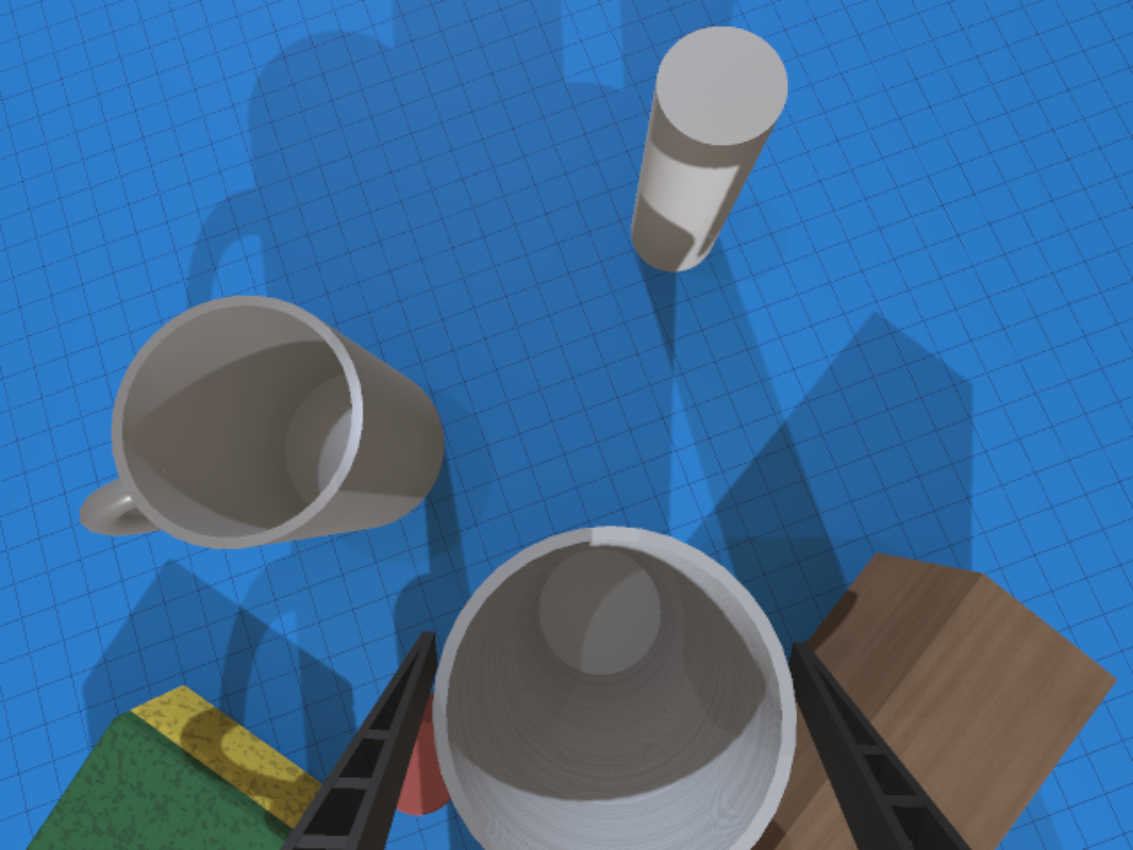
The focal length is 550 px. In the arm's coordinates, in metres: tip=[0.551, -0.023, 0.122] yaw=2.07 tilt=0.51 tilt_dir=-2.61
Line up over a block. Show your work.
Block: at (942, 700)
Where the gripper would land: (600, 588)
Error right in the image: about 0.097 m
Error up in the image: about -0.020 m
Image right, in the arm's axes = (cos(yaw), sin(yaw)) = (cos(2.07), sin(2.07)) = (-0.479, 0.878)
Image up, in the arm's axes = (-sin(yaw), cos(yaw)) = (-0.878, -0.479)
Move = error right * image right + error up * image up = 0.097 * (-0.479, 0.878) + (-0.020) * (-0.878, -0.479) = (-0.029, 0.095) m
Goal = tip + move = (0.551, -0.023) + (-0.029, 0.095) = (0.522, 0.072) m
Distance to move = sqrt((-0.029)^2 + 0.095^2) = 0.099 m
Already lined up (within 0.02 m)? 0.099 >= 0.02, so no
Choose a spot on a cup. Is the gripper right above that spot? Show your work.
Cup: at (613, 700)
Where the gripper would land: (600, 588)
Error right in the image: about 0.005 m
Error up in the image: about -0.036 m
Image right, in the arm's axes = (cos(yaw), sin(yaw)) = (cos(2.07), sin(2.07)) = (-0.479, 0.878)
Image up, in the arm's axes = (-sin(yaw), cos(yaw)) = (-0.878, -0.479)
Move = error right * image right + error up * image up = 0.005 * (-0.479, 0.878) + (-0.036) * (-0.878, -0.479) = (0.029, 0.022) m
Goal = tip + move = (0.551, -0.023) + (0.029, 0.022) = (0.580, -0.001) m
Distance to move = sqrt(0.029^2 + 0.022^2) = 0.036 m
Lined up (within 0.02 m)? 0.036 >= 0.02, so no
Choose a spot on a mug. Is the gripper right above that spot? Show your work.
Mug: at (262, 432)
Where the gripper would land: (600, 588)
Error right in the image: about -0.134 m
Error up in the image: about 0.059 m
Image right, in the arm's axes = (cos(yaw), sin(yaw)) = (cos(2.07), sin(2.07)) = (-0.479, 0.878)
Image up, in the arm's axes = (-sin(yaw), cos(yaw)) = (-0.878, -0.479)
Move = error right * image right + error up * image up = -0.134 * (-0.479, 0.878) + 0.059 * (-0.878, -0.479) = (0.012, -0.146) m
Goal = tip + move = (0.551, -0.023) + (0.012, -0.146) = (0.563, -0.169) m
Distance to move = sqrt(0.012^2 + (-0.146)^2) = 0.146 m
Lined up (within 0.02 m)? 0.146 >= 0.02, so no
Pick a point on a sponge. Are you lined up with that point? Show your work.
Sponge: at (179, 785)
Where the gripper would land: (600, 588)
Error right in the image: about -0.145 m
Error up in the image: about -0.065 m
Image right, in the arm's axes = (cos(yaw), sin(yaw)) = (cos(2.07), sin(2.07)) = (-0.479, 0.878)
Image up, in the arm's axes = (-sin(yaw), cos(yaw)) = (-0.878, -0.479)
Move = error right * image right + error up * image up = -0.145 * (-0.479, 0.878) + (-0.065) * (-0.878, -0.479) = (0.127, -0.096) m
Goal = tip + move = (0.551, -0.023) + (0.127, -0.096) = (0.678, -0.119) m
Distance to move = sqrt(0.127^2 + (-0.096)^2) = 0.159 m
Lined up (within 0.02 m)? 0.159 >= 0.02, so no
